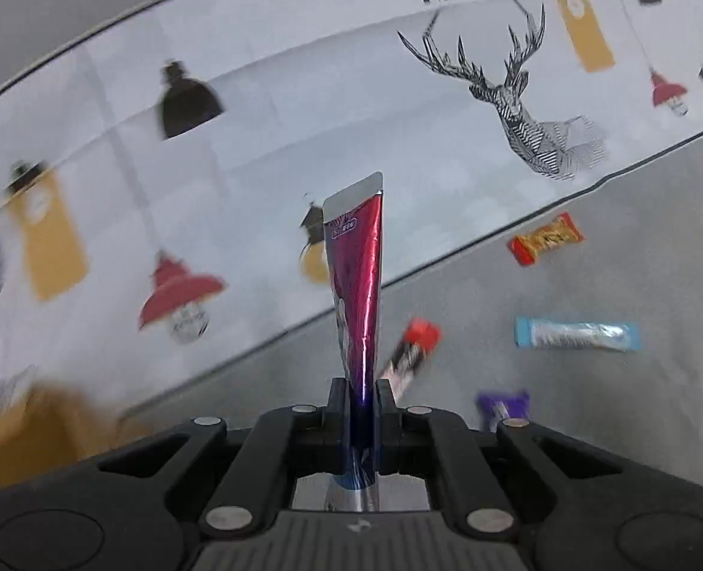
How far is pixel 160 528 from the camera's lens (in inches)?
2.15

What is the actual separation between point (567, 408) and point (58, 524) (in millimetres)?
317

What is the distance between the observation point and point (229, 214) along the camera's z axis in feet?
1.18

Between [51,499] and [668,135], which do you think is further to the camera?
[668,135]

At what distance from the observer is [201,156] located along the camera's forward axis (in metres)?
0.35

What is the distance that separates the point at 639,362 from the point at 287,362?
0.28 meters

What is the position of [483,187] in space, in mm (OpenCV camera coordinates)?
(120, -89, 385)

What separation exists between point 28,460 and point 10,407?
5.7 centimetres

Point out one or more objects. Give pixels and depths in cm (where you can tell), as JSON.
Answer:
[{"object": "grey sofa seat", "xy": [642, 408], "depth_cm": 27.7}, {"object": "purple wrapper", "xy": [502, 408]}, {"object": "red-tipped bar", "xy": [408, 351], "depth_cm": 32.3}, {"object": "orange-red candy bar", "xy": [546, 238], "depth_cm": 35.9}, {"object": "light blue bar", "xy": [577, 333], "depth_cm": 31.5}, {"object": "magenta snack pouch", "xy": [353, 270], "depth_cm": 15.0}]

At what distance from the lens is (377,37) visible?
35.1 cm

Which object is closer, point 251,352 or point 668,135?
point 251,352

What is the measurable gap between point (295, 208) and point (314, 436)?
29.1cm

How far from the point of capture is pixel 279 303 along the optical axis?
351mm

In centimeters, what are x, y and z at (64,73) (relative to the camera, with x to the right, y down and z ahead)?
(-24.1, -17.6, 28.3)

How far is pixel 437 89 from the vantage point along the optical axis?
14.99 inches

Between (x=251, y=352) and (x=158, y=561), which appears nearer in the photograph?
(x=158, y=561)

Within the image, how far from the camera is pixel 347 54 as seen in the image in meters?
0.35

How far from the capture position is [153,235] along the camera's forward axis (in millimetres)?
347
